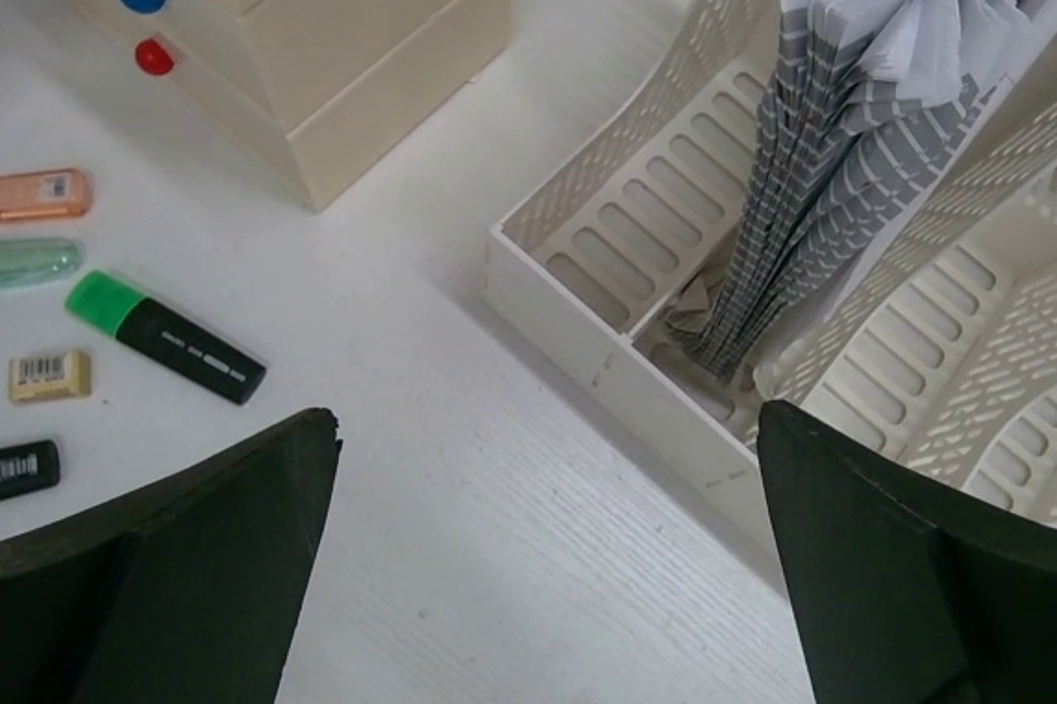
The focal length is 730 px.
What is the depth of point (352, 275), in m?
0.414
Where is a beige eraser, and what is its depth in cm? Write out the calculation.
Position in the image: (39, 377)
Opposite edges: (47, 355), (52, 399)
Size in the image = √((52 - 47)² + (399 - 355)²) = 44 px
Physical size ≈ 2.3 cm
Distance from the camera = focal length × physical size / size in the image = 730 × 2.3 / 44 = 38.2 cm
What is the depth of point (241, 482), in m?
0.106
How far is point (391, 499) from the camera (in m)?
0.379
